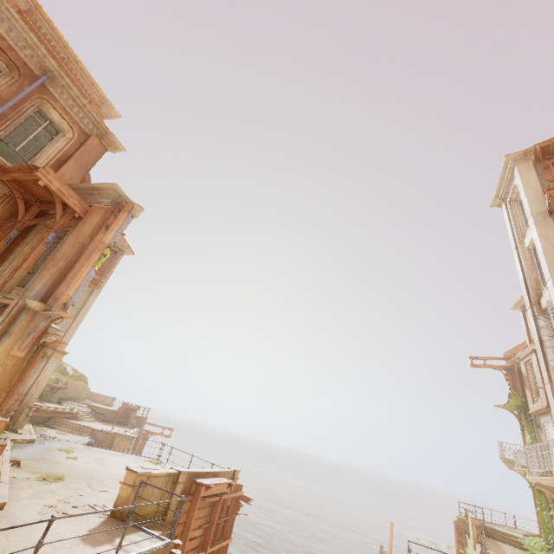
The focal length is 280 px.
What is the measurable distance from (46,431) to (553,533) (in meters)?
33.5

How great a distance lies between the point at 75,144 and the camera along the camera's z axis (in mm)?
11766

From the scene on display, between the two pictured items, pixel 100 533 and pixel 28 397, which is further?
pixel 28 397

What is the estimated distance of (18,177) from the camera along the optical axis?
29.2 feet

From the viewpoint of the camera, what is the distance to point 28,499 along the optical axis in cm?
775

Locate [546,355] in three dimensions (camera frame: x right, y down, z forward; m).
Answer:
(12.36, 3.59, 12.70)

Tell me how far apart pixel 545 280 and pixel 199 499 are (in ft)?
58.2

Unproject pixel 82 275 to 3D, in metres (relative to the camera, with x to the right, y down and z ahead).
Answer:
(-5.76, -0.04, 8.21)

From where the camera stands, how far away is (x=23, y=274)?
8.43m

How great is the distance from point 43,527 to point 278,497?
7165 cm

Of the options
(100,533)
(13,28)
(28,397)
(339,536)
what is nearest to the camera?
(100,533)

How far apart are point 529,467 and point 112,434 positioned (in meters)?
26.0

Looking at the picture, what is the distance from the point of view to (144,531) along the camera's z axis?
25.3 feet

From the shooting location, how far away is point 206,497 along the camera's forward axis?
36.3 ft

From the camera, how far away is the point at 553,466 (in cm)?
959

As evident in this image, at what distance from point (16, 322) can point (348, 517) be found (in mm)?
79060

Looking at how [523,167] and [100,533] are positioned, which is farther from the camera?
[523,167]

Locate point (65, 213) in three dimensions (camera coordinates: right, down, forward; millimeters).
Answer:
(-7294, -2193, 9547)

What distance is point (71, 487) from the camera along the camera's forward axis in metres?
9.57

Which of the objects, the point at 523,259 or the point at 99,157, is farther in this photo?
the point at 523,259

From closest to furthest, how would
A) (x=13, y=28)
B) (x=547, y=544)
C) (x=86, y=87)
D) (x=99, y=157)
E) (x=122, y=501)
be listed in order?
(x=122, y=501) < (x=13, y=28) < (x=99, y=157) < (x=86, y=87) < (x=547, y=544)

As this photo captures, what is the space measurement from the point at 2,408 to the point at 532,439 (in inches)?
1275

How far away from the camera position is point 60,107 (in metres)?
11.1
